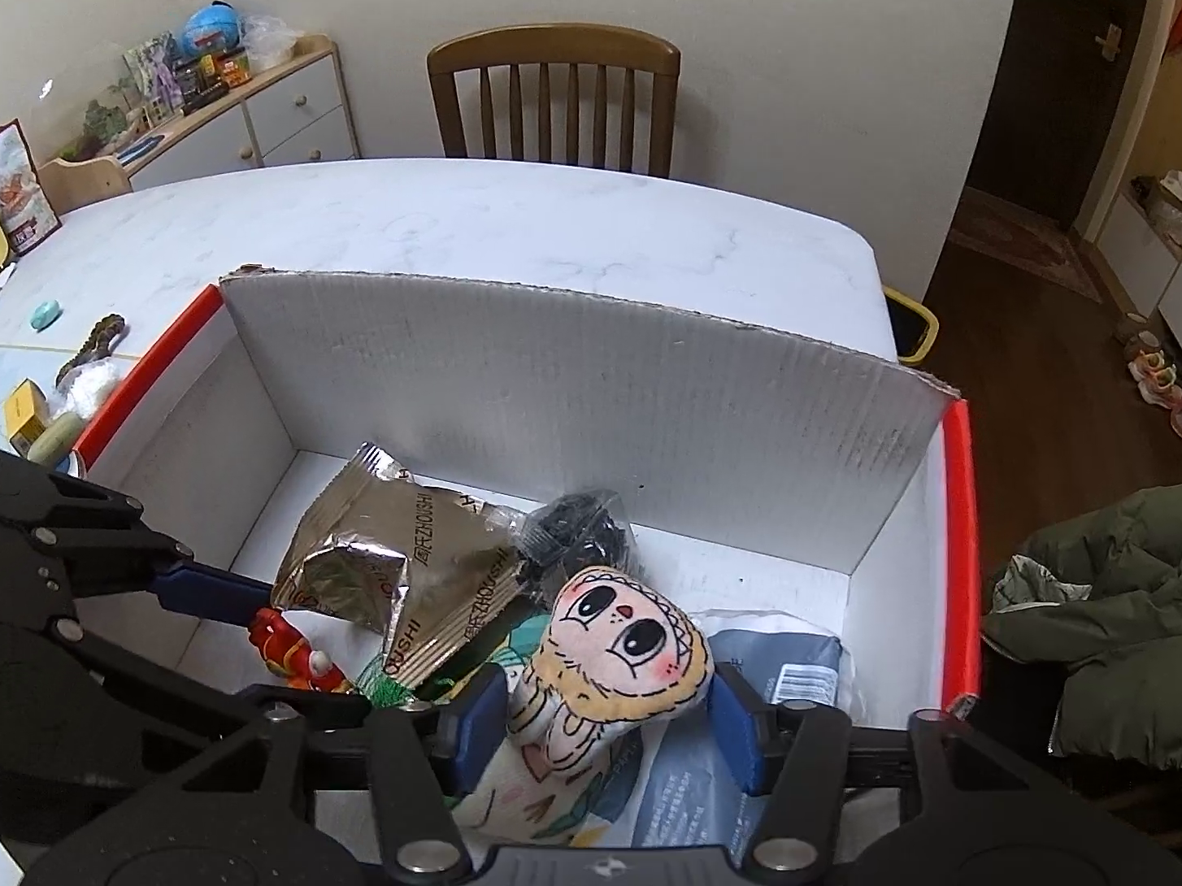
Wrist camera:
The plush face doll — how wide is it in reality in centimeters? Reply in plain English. The real-world width of the plush face doll is close to 3.6 centimeters.
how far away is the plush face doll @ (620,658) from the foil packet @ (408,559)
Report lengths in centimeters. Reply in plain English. The plush face doll @ (620,658) lies at a distance from the foil packet @ (408,559) of about 9.7 centimeters.
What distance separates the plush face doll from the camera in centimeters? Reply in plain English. The z-distance from the camera to the plush face doll is 13.2 centimeters.
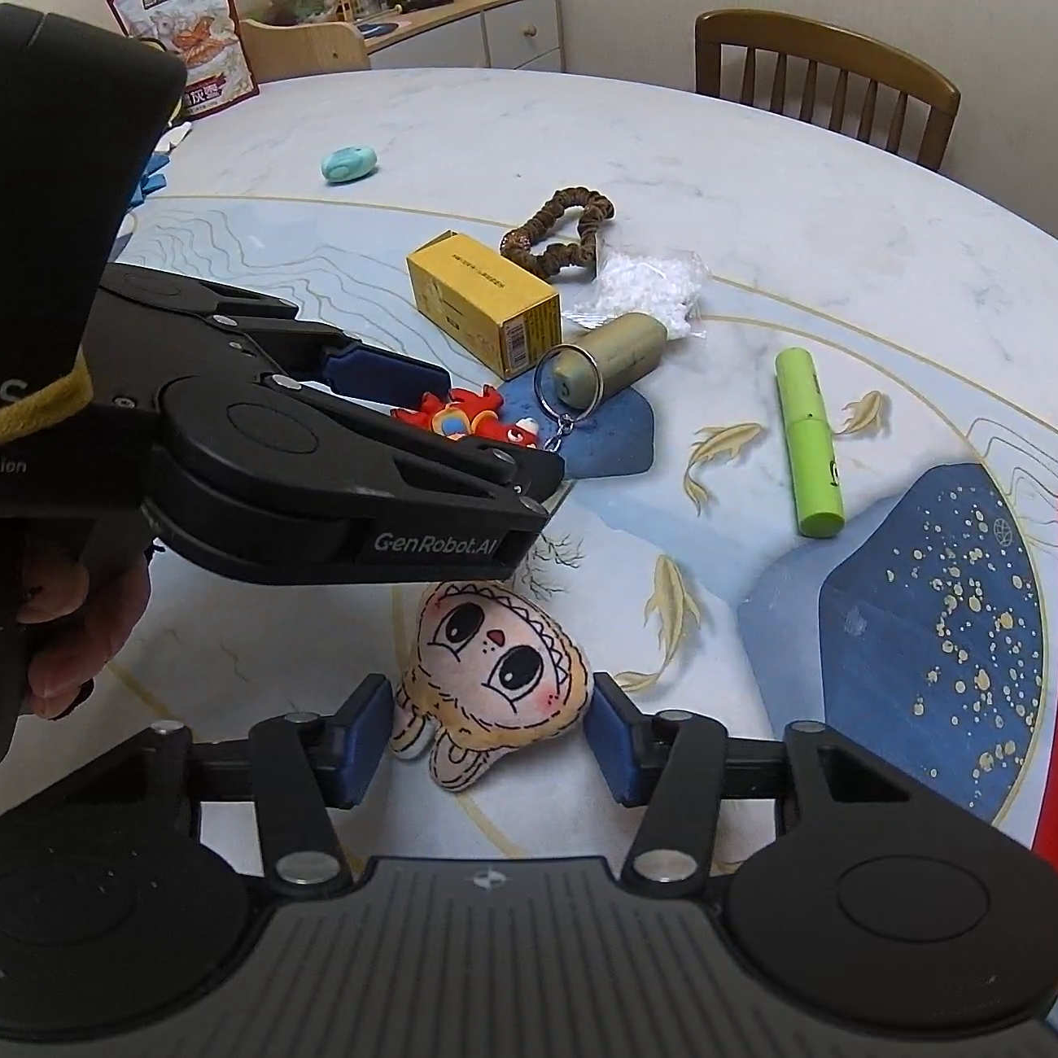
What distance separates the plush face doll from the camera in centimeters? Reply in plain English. The z-distance from the camera to the plush face doll is 13.2 centimeters.
